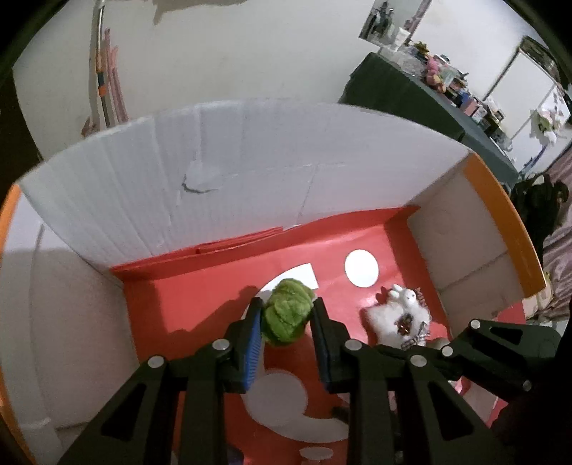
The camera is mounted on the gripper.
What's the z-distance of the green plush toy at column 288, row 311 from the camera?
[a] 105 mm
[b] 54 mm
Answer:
[a]
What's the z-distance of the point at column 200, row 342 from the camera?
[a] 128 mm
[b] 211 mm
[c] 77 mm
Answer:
[a]
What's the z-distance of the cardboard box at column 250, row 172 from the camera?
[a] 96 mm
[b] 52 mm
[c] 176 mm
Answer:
[a]
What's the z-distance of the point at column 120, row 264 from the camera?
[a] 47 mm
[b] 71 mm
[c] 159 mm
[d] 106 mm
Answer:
[d]
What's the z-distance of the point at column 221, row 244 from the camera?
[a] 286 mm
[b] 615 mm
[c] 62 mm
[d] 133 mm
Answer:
[d]
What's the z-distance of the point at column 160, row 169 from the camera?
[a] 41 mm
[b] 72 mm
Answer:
[b]
